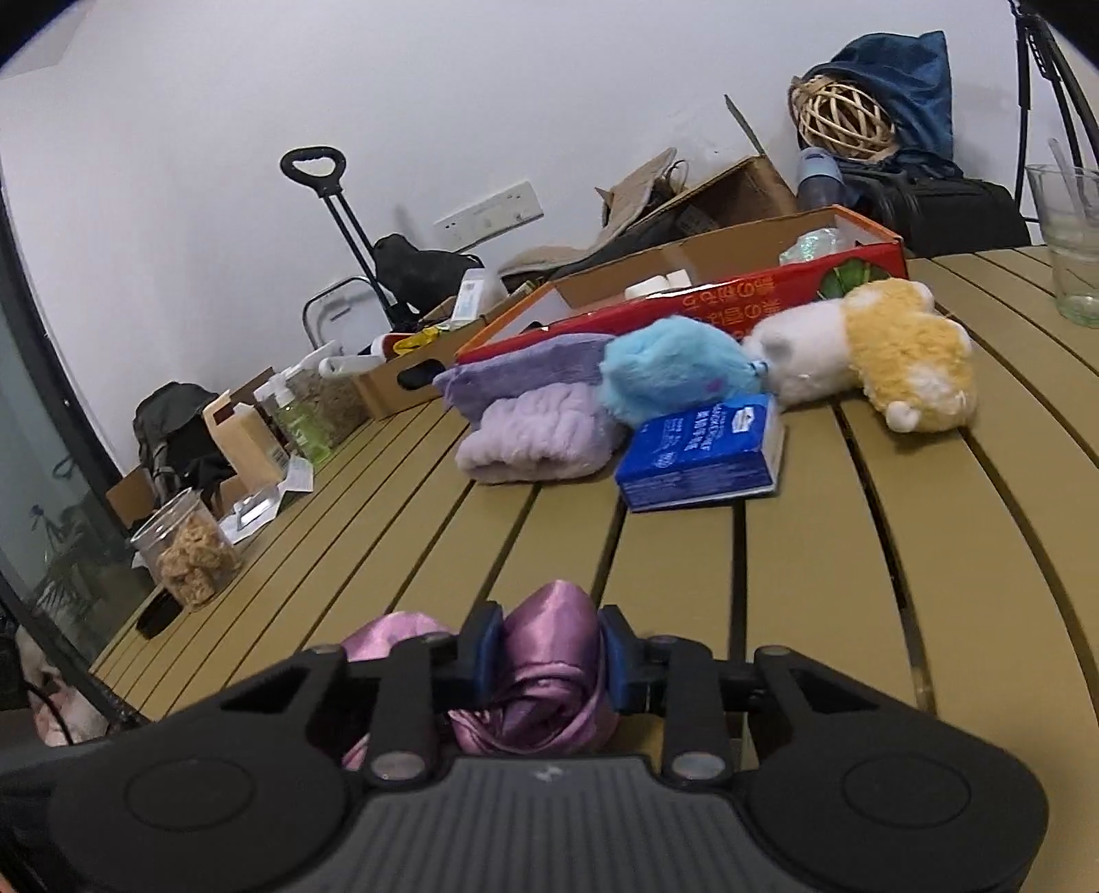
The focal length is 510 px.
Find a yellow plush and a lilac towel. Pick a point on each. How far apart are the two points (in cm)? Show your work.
Yellow plush: at (910, 354), depth ≈ 17.3 cm
Lilac towel: at (555, 432), depth ≈ 27.1 cm
Offset in the image plane ≈ 15.3 cm
Depth offset = 27.1 - 17.3 = 9.8 cm
Straight-line distance = √(offset in the image plane² + depth offset²) = √(15.3² + 9.8²) = 18.2 cm
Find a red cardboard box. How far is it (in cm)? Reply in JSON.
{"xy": [746, 286], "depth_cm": 27.1}
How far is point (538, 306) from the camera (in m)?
0.501
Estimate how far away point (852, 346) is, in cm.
21.2
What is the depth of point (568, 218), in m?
0.990
